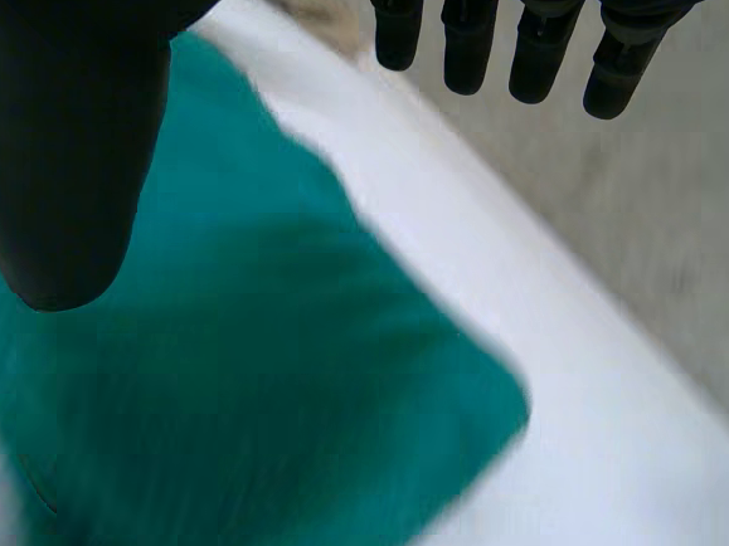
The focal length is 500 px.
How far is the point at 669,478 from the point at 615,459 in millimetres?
70

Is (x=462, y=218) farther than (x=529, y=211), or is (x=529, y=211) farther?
(x=529, y=211)

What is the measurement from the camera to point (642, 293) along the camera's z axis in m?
0.604

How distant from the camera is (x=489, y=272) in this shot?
411 mm

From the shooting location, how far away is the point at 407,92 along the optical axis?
745mm

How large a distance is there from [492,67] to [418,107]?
12.3cm

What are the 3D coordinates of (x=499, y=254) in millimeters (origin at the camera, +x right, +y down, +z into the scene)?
(126, -17, 461)

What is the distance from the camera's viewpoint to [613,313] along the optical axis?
23.55 inches

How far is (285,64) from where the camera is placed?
458 millimetres

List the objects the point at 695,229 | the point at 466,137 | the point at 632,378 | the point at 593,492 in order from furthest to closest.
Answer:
the point at 466,137 > the point at 695,229 > the point at 632,378 > the point at 593,492

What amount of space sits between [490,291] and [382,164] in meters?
0.147

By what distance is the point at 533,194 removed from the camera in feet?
2.251

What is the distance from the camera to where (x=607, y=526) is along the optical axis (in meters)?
0.259

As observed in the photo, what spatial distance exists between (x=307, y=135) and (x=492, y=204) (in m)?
0.285

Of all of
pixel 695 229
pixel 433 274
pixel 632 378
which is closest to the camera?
pixel 433 274

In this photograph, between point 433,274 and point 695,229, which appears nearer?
point 433,274

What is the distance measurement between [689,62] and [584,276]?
0.278 metres

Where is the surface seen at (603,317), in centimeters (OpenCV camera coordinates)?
(26.9, 5.0, 55.0)

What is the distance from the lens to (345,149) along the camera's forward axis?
1.332 ft

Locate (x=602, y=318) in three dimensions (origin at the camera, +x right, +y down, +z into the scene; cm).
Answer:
(26.3, 5.1, 54.2)

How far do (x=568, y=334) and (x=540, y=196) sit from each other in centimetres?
30.2

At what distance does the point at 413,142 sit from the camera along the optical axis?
0.549 m

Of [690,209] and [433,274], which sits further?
[690,209]
